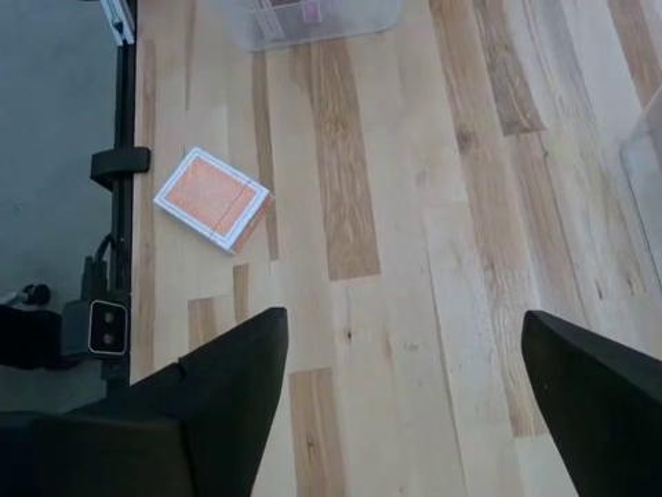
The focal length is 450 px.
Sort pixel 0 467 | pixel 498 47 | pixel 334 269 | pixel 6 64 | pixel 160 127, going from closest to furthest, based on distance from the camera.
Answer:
1. pixel 0 467
2. pixel 334 269
3. pixel 498 47
4. pixel 160 127
5. pixel 6 64

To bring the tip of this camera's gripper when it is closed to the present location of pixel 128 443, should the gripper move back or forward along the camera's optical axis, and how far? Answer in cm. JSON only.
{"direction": "back", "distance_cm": 5.9}

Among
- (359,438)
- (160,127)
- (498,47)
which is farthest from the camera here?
(160,127)

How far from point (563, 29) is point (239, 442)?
503 millimetres

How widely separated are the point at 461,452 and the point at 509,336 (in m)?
0.101

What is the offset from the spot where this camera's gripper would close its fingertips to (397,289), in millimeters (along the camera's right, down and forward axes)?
(40, 16, 283)

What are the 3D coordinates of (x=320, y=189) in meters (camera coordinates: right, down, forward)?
(-0.009, -0.055, 0.428)

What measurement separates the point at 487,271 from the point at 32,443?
38.0 centimetres

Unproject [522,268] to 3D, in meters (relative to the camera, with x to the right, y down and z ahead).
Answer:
(0.166, 0.017, 0.378)

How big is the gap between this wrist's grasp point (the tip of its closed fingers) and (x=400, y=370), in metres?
0.280

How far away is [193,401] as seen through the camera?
6.4cm

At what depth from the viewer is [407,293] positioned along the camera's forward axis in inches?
15.30

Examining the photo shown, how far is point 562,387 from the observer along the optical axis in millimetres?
84

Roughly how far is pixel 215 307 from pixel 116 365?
0.099m

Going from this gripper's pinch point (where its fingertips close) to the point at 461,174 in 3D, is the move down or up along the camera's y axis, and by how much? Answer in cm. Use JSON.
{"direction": "up", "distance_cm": 8.8}

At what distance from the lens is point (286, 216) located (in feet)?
1.400

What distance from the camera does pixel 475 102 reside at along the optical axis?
1.402 ft

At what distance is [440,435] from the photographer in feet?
1.158

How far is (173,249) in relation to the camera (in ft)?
1.430

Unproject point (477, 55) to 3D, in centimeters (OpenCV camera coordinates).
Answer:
(14.8, -19.4, 44.1)

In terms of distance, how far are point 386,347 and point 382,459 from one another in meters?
0.088

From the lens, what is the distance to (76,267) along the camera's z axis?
1435 millimetres

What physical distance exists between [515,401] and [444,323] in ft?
0.272

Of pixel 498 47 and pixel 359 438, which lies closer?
pixel 359 438

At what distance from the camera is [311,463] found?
0.364m

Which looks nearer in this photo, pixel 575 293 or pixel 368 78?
pixel 575 293

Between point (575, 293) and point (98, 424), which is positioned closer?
point (98, 424)
